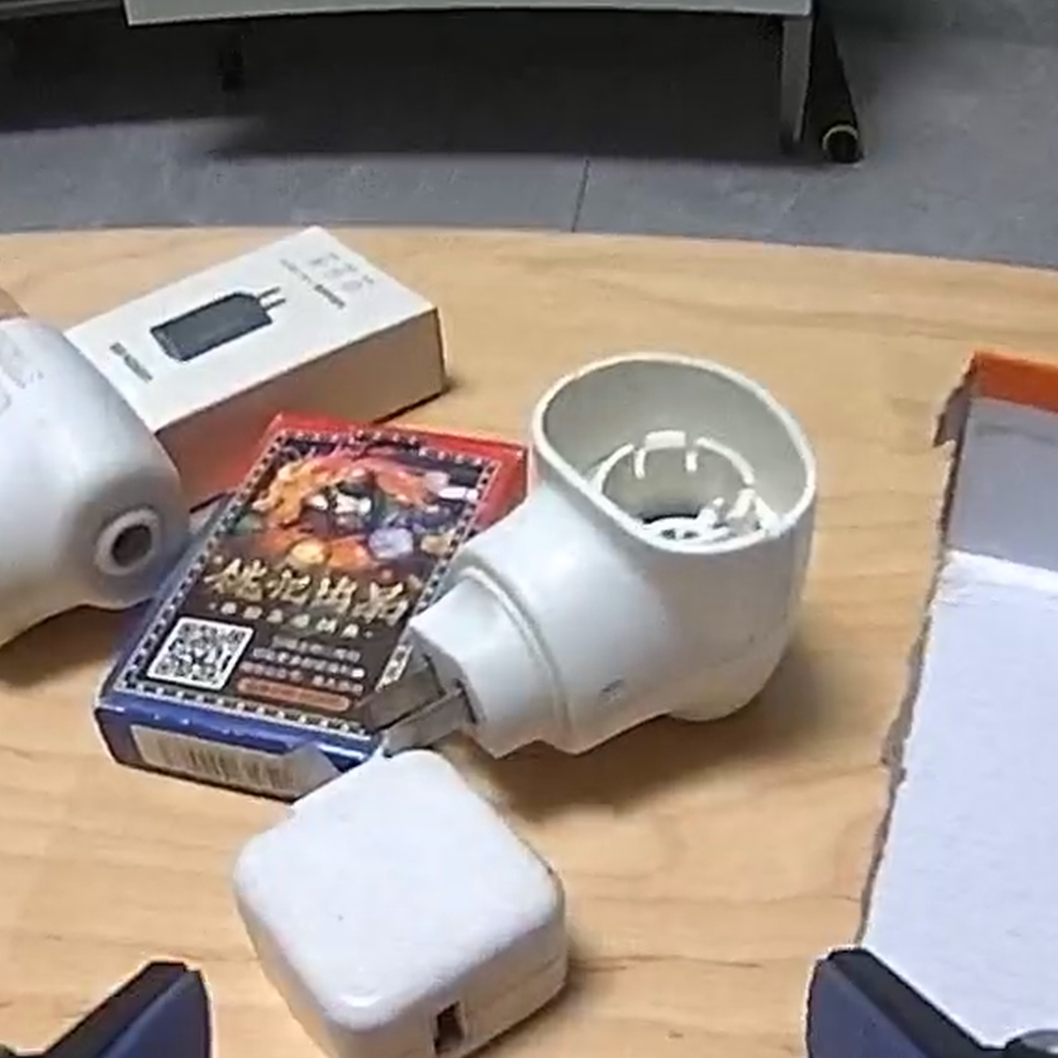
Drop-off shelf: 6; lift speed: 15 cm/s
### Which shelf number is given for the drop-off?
Shelf 6

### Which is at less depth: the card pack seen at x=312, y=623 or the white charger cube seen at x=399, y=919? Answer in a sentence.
I'd say the white charger cube.

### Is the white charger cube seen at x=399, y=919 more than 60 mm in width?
no

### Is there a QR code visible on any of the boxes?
Yes, one of the boxes has a QR code on it.

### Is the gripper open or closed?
The gripper is open.

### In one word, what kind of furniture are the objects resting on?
Table

